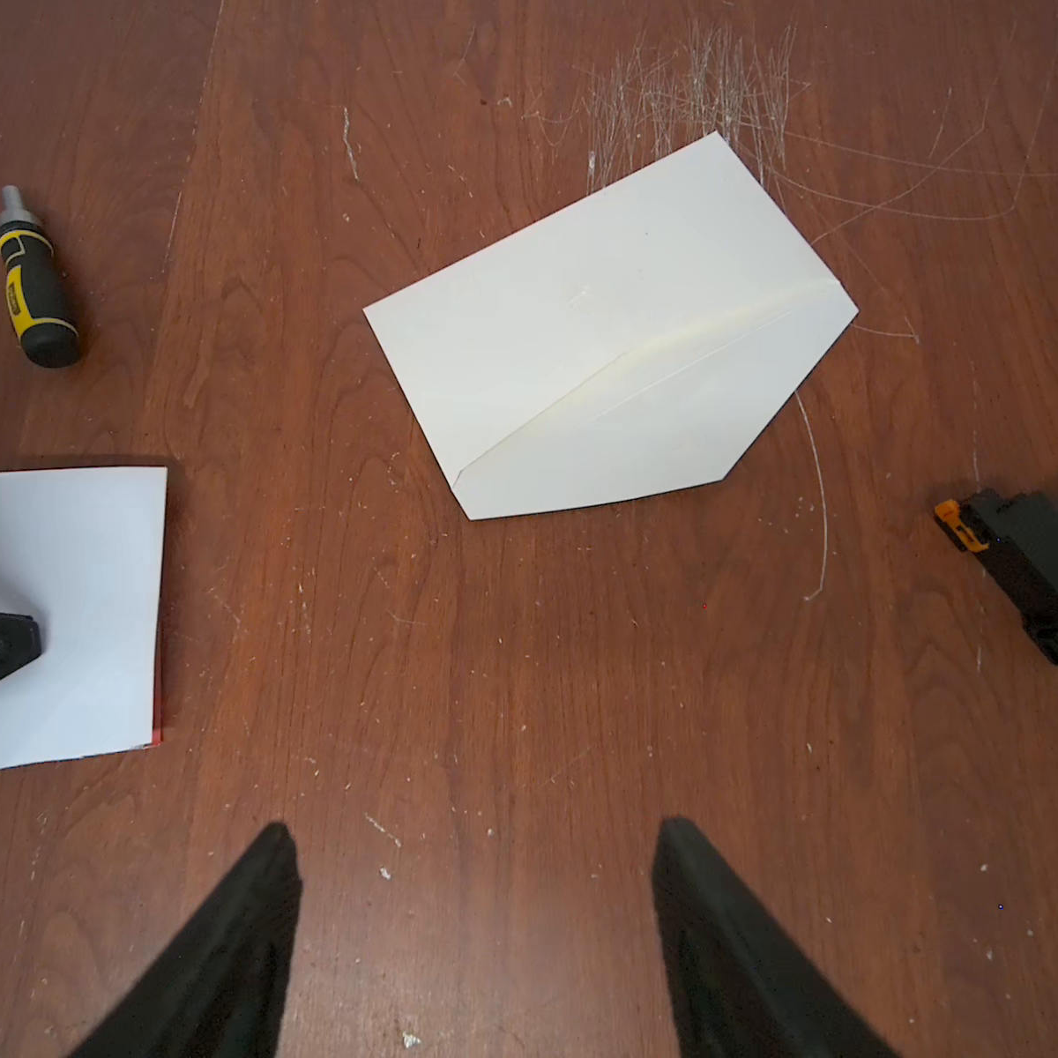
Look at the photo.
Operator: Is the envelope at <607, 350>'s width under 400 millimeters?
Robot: yes
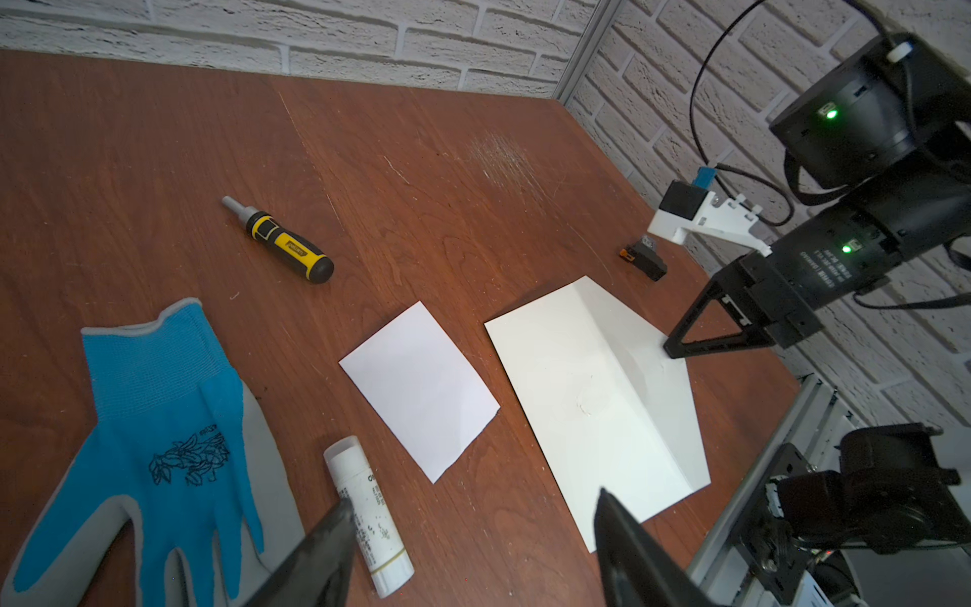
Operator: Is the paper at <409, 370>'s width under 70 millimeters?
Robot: no
